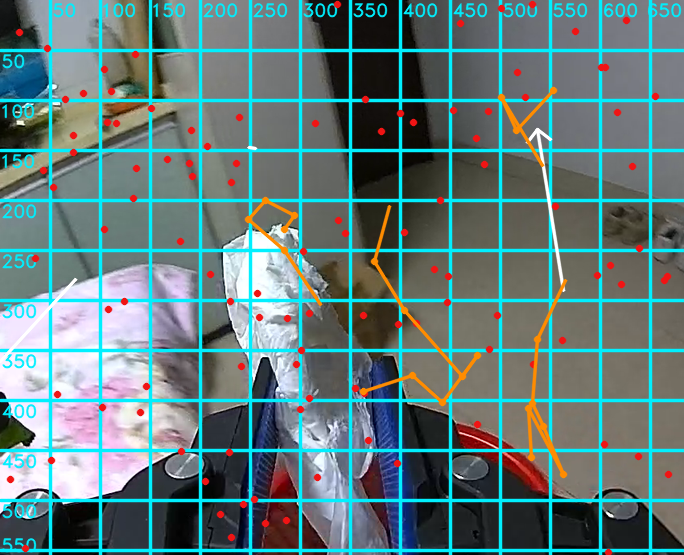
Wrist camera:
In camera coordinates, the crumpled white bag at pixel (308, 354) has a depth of 0.10 m.
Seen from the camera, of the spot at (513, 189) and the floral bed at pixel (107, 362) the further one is the spot at (513, 189).
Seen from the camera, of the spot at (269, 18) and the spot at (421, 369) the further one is the spot at (421, 369).
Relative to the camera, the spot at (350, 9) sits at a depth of 2.00 m.
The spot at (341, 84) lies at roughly 2.13 m from the camera.
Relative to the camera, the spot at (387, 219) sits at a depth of 2.05 m.
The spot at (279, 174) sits 1.16 m from the camera.
